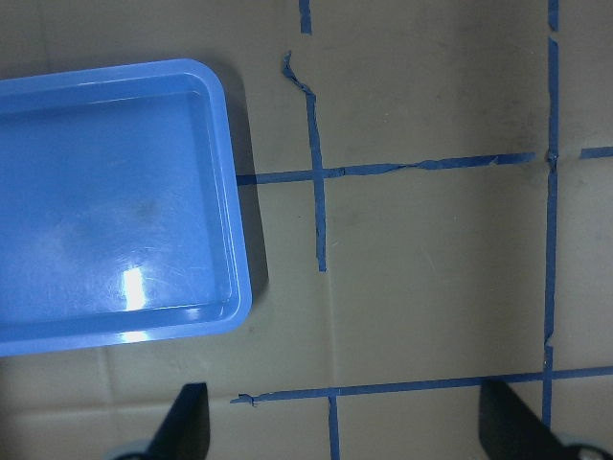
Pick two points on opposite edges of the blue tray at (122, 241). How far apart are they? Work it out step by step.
Real span ≈ 26.4 cm
Edges: (98, 69), (127, 341)
Apparent span = √((127 - 98)² + (341 - 69)²) = 274 px
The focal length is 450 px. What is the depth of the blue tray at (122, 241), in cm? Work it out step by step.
Distance from the camera = focal length · real span / apparent span = 450 · 26.4 / 274 = 43.4 cm
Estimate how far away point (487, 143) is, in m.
0.448
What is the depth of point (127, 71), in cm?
40.7
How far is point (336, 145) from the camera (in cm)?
44.8
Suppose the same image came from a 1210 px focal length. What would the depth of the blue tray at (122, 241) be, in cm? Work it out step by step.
Distance from the camera = focal length · real span / apparent span = 1210 · 26.4 / 274 = 116.6 cm
